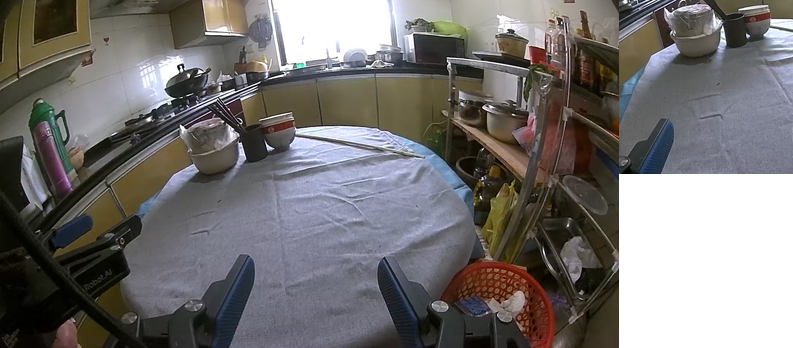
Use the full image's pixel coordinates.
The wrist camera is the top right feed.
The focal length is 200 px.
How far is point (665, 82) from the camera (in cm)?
54.4
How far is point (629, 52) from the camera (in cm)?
69.7
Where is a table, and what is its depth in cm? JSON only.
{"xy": [765, 93], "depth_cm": 45.8}
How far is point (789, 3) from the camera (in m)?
1.615
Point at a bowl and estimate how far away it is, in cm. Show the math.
Pixel: (697, 42)
Opposite edges: (676, 46), (720, 38)
Apparent size = √((720 − 676)² + (46 − 38)²) = 45 px
Actual size ≈ 14.8 cm
Depth = focal length × actual size ÷ apparent size = 200 × 14.8 ÷ 45 = 65.8 cm
